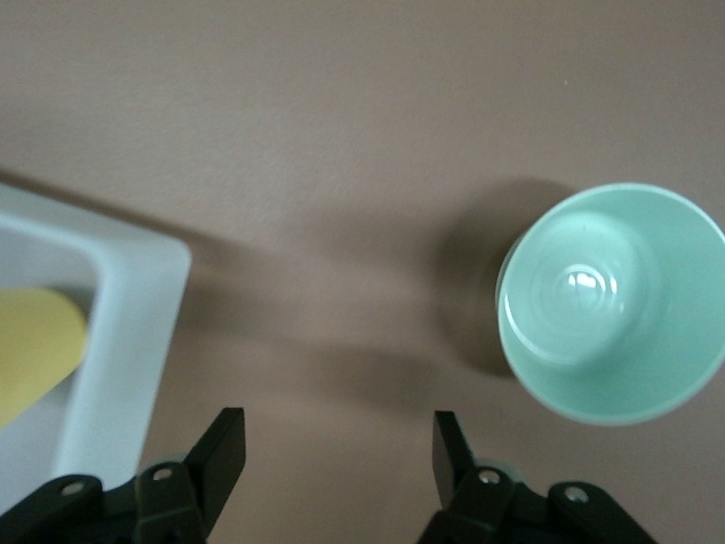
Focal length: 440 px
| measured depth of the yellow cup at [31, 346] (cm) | 21.3 |
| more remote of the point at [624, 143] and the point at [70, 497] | point at [624, 143] |
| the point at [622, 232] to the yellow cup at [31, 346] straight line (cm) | 32.0 |
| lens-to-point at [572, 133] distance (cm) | 25.2 |
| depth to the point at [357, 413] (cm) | 27.1 |
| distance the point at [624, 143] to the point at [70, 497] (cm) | 29.3 |
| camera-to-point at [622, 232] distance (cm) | 25.6 |
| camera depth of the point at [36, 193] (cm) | 25.5 |
